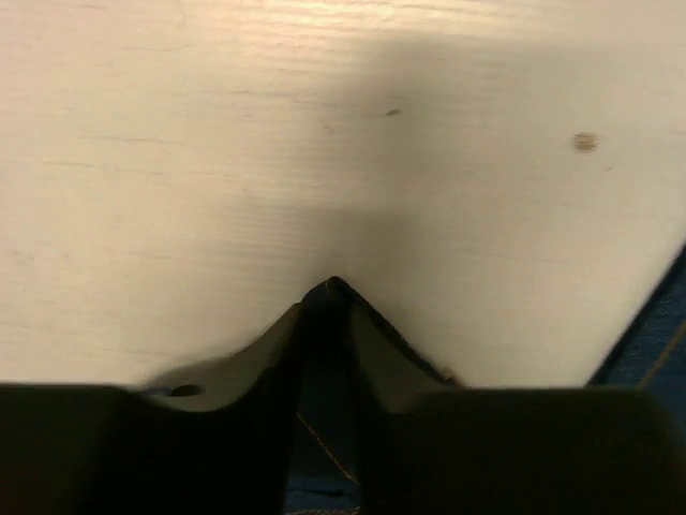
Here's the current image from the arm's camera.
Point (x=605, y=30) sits 0.103 m from the camera.
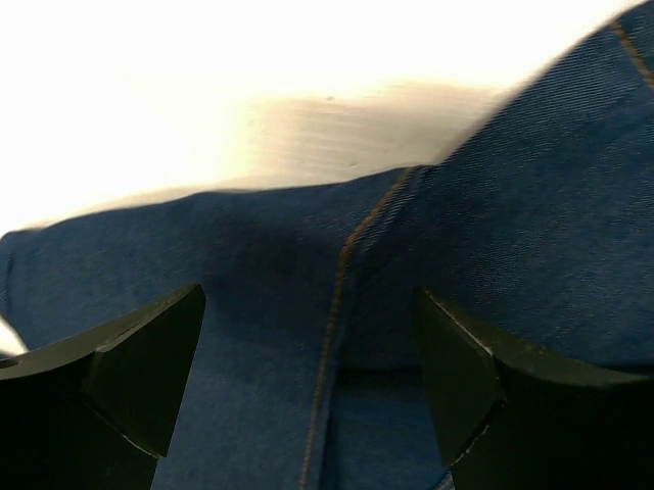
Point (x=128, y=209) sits 0.189 m from the camera.
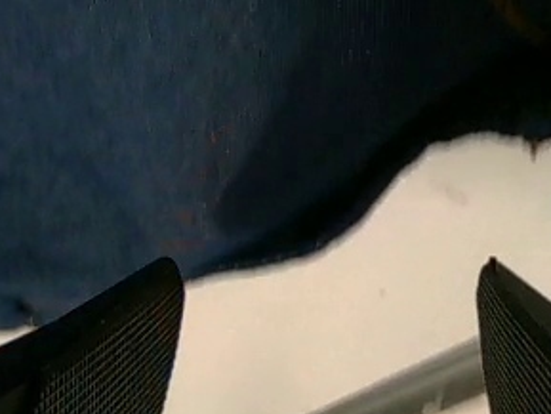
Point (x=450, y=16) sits 0.122 m from the camera.
